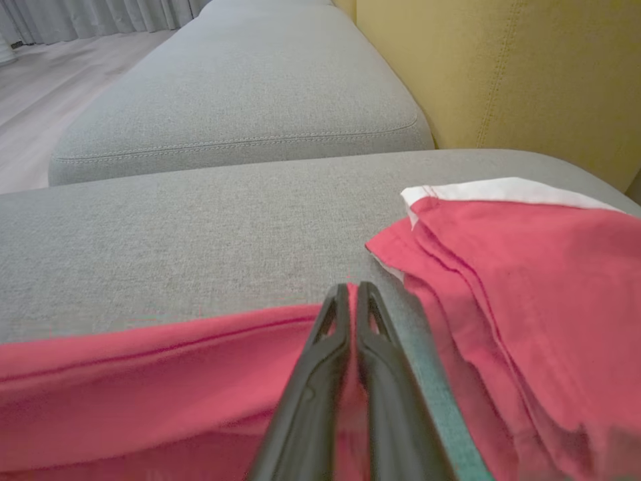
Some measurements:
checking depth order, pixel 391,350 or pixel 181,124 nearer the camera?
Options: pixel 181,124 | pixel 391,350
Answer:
pixel 391,350
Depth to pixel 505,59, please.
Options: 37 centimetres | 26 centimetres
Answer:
37 centimetres
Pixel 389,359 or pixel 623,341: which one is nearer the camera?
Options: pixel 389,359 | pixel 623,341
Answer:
pixel 389,359
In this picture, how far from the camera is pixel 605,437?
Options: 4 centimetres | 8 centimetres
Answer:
8 centimetres
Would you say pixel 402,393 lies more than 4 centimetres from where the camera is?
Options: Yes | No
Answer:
Yes
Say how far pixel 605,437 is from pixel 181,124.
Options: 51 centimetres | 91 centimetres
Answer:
51 centimetres
